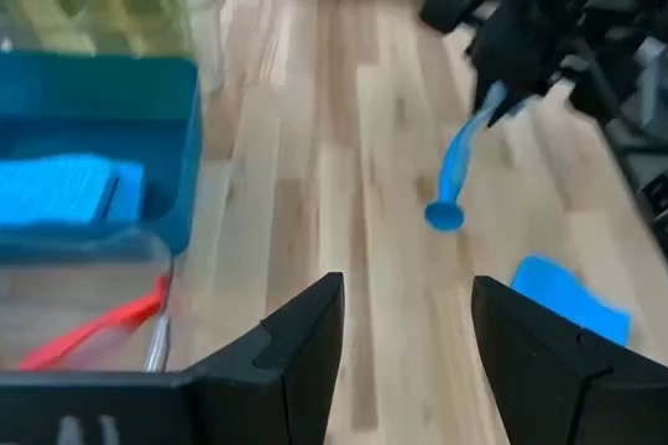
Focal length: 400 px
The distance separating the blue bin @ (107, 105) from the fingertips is 42.8 centimeters.
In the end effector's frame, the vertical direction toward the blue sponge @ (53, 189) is down.
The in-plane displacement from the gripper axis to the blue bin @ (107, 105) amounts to 28.5 centimeters left and 3.3 centimeters up.
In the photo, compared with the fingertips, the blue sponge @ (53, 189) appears higher.
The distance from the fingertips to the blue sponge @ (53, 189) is 33.6 centimeters.
